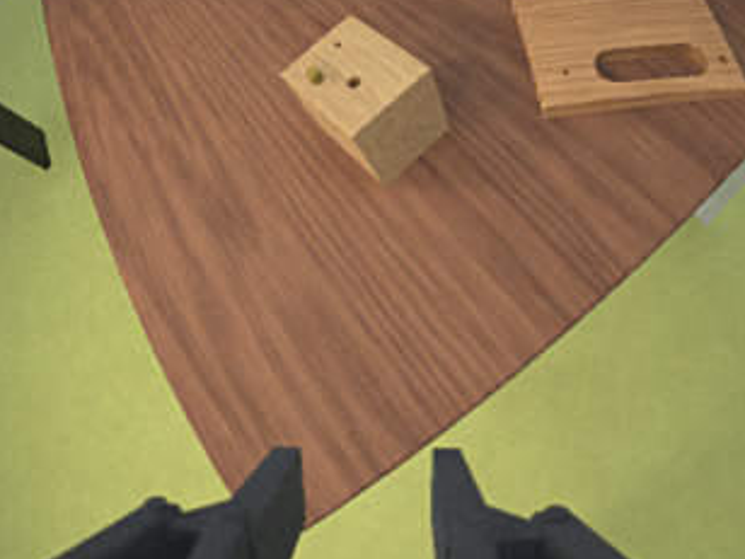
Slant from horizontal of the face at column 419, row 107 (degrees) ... 90
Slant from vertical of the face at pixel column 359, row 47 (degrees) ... 90
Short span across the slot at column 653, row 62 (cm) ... 3.1
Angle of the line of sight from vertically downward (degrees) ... 22
